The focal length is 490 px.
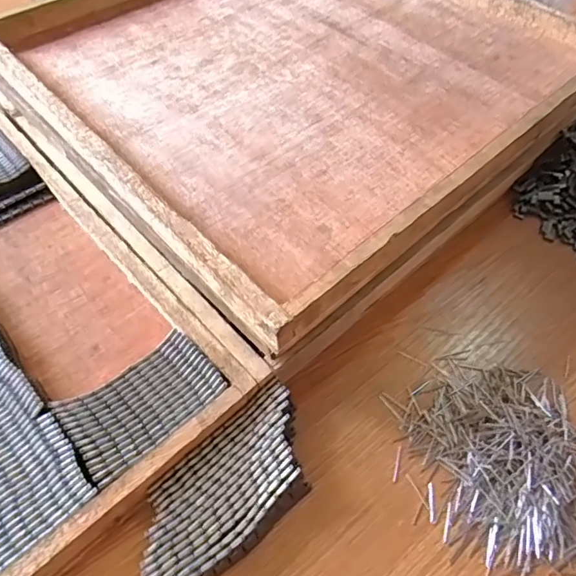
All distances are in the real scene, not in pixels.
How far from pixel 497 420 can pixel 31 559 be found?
252 millimetres

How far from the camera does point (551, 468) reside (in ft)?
0.90

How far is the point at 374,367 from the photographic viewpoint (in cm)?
32.2

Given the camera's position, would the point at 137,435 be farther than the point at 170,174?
No

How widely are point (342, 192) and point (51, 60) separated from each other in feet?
0.95

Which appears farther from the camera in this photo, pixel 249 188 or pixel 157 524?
pixel 249 188

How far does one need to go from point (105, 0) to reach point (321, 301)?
39.6cm

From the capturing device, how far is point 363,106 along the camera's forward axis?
372 mm

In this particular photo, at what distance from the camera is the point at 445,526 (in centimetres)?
26.8

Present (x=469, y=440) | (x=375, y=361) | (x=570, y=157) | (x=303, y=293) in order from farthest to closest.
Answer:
(x=570, y=157), (x=375, y=361), (x=469, y=440), (x=303, y=293)

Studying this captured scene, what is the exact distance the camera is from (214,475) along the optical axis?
271 mm

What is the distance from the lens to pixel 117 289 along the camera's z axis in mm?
352

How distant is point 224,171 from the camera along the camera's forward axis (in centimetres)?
33.4

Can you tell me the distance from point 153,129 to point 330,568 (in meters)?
0.31

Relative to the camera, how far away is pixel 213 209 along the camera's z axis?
1.031 ft

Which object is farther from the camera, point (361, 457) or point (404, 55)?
point (404, 55)

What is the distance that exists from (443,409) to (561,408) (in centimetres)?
7.3

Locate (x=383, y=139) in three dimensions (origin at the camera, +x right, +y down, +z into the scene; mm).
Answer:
(70, -109, 350)

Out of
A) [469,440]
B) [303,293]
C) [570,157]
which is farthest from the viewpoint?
[570,157]

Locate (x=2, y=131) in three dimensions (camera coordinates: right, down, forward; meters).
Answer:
(-0.245, -0.136, 0.427)

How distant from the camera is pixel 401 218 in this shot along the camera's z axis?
28.0 cm

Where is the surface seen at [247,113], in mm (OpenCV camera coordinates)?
(-31, -135, 371)

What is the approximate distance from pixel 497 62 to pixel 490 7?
8.8cm
